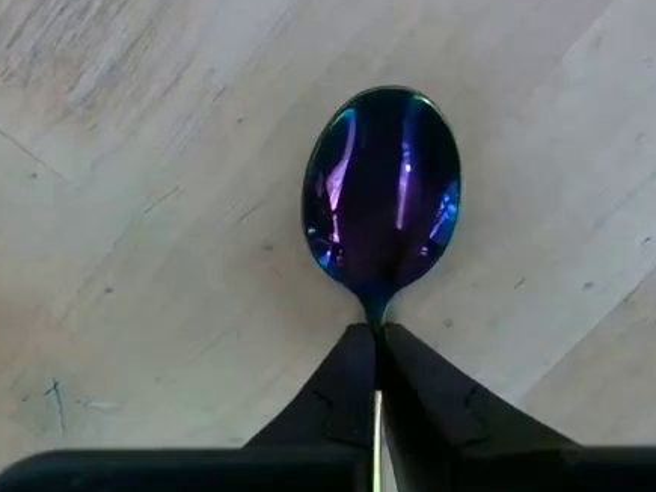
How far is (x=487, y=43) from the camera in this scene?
8.9 centimetres

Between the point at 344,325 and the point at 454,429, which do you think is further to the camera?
the point at 344,325

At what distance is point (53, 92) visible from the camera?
0.298ft

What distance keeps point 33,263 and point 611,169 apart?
117 mm

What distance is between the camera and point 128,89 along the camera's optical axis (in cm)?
9.0

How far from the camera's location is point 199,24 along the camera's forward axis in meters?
0.087

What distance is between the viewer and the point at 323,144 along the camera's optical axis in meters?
0.093

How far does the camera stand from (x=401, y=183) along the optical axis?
0.307 ft

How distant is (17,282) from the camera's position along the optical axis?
100 millimetres

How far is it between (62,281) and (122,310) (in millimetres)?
13

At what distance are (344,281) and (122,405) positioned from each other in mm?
57

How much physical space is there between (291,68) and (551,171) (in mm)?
53

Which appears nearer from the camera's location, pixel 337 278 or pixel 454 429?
pixel 454 429

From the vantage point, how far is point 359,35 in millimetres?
88

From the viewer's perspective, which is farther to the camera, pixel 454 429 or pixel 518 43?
pixel 518 43

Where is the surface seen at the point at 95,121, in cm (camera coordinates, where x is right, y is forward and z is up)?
(-4.4, 9.2, 2.3)

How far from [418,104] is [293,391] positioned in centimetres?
6.5

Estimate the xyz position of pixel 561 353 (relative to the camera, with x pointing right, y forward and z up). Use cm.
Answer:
(5.0, 10.5, -2.3)

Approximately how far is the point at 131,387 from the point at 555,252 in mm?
94

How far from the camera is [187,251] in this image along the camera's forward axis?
0.098 meters

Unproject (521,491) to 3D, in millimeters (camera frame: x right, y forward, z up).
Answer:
(17, 42, -21)
